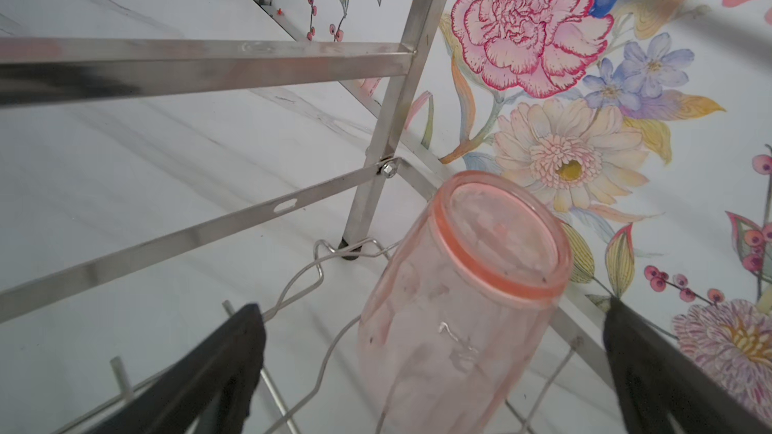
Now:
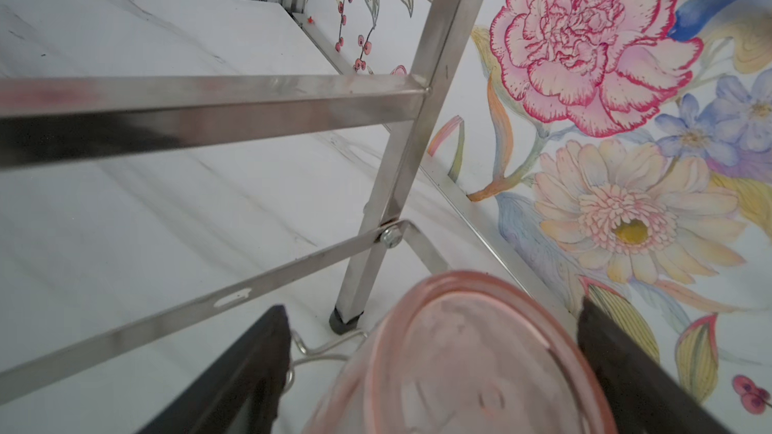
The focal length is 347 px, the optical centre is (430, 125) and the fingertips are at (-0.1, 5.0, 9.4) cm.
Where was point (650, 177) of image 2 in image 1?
[582, 125]
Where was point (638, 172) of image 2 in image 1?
[572, 122]
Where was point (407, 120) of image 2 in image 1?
[401, 75]
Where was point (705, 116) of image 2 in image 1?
[617, 74]
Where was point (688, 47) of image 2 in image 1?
[603, 21]
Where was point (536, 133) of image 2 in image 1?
[494, 100]
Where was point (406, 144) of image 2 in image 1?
[400, 96]
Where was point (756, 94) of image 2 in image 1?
[650, 54]
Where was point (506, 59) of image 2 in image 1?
[466, 39]
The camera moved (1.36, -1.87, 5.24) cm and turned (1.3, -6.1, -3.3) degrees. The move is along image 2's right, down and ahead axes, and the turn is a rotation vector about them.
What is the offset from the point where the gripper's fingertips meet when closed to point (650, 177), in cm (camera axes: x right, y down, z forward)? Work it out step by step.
Match in image 1: (582, 125)
Lens distortion: small, but non-square pixels can throw off triangulation
Depth: about 24.9 cm
Right of the camera: about 15.8 cm
Down from the camera: about 3.5 cm
Offset = (right, down, depth) - fingertips = (15.8, 3.5, 24.9) - (-0.1, 5.0, 9.4) = (15.9, -1.5, 15.5) cm
Is that point where the fingertips would close? no
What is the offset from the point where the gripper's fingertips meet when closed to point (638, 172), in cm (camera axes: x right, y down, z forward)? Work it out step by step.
Match in image 1: (572, 122)
Lens distortion: small, but non-square pixels can throw off triangulation
Depth: about 25.5 cm
Right of the camera: about 15.3 cm
Down from the camera: about 3.2 cm
Offset = (right, down, depth) - fingertips = (15.3, 3.2, 25.5) - (-0.1, 5.0, 9.4) = (15.4, -1.8, 16.1) cm
Is that point where the fingertips would close? no
